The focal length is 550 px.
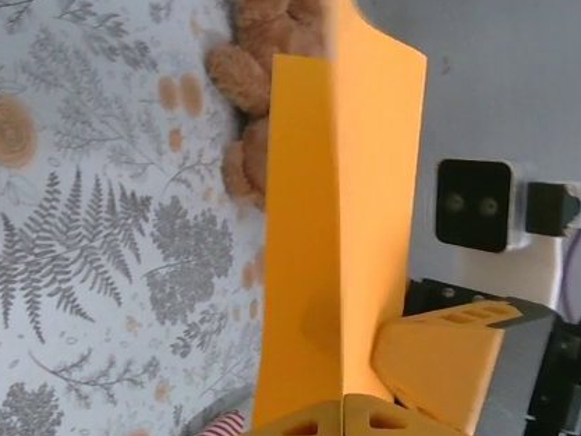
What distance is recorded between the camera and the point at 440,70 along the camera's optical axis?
2.574ft

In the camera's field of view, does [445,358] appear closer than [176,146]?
Yes

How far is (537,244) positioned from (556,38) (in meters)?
0.608

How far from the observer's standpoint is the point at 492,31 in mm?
755

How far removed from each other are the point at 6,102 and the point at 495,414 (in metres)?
0.291

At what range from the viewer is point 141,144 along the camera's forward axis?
1.405ft

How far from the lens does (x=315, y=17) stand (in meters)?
0.603

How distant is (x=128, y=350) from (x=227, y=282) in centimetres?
16.5

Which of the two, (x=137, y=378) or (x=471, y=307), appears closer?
(x=471, y=307)

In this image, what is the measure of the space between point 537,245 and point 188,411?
338mm

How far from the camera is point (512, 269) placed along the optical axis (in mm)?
243

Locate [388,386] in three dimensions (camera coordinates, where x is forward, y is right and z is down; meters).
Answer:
(0.169, 0.031, 0.053)

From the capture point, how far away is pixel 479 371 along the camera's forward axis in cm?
16.1

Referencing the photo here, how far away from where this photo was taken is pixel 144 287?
420 millimetres

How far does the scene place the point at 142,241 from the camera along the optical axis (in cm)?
42.2

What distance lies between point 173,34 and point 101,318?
0.251 m

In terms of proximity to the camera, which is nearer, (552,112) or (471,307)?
(471,307)

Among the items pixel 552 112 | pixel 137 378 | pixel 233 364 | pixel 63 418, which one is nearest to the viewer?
pixel 63 418

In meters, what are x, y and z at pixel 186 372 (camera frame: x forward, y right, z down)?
(0.467, -0.087, 0.130)

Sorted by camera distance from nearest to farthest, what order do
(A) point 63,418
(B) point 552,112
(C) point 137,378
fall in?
(A) point 63,418
(C) point 137,378
(B) point 552,112

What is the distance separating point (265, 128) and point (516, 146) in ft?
1.270

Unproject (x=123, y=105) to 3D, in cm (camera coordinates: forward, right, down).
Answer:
(41.0, -12.1, -8.2)

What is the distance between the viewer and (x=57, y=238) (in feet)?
1.118
